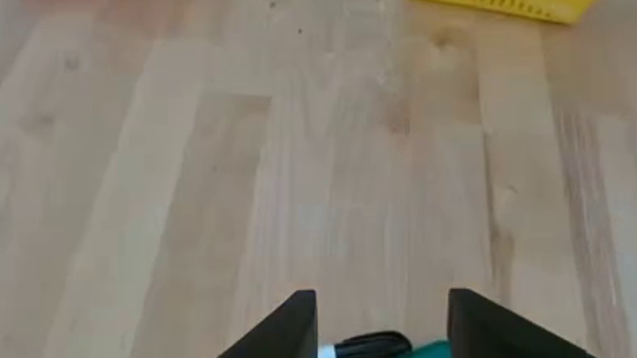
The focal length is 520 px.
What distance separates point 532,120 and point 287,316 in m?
0.298

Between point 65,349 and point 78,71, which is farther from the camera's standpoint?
point 78,71

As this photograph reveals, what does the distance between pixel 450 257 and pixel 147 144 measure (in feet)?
0.658

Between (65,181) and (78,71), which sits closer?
(65,181)

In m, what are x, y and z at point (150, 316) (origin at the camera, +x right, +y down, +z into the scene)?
(-0.089, 0.073, 0.275)

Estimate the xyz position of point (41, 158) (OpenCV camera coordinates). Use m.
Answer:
(-0.175, -0.012, 0.333)

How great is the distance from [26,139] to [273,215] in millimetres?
172

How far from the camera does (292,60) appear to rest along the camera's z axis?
37.6cm

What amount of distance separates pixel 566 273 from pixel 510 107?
0.120 meters

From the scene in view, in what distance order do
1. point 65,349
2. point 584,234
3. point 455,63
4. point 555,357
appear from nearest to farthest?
1. point 555,357
2. point 65,349
3. point 584,234
4. point 455,63

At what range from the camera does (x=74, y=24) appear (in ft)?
1.312

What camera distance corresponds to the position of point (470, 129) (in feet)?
1.112

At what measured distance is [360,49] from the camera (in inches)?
14.99

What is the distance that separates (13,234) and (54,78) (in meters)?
0.123

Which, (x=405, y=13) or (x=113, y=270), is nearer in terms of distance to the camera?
(x=113, y=270)

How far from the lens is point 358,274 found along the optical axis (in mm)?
285

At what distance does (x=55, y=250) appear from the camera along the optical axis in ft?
0.974

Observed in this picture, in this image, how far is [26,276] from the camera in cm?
28.8

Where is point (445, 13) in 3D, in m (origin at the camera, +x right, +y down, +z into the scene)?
(0.096, -0.124, 0.399)

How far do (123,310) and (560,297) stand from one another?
0.235 m

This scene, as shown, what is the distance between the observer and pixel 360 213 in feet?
1.005

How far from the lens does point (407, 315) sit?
272 mm

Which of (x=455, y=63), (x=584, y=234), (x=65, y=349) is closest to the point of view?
(x=65, y=349)
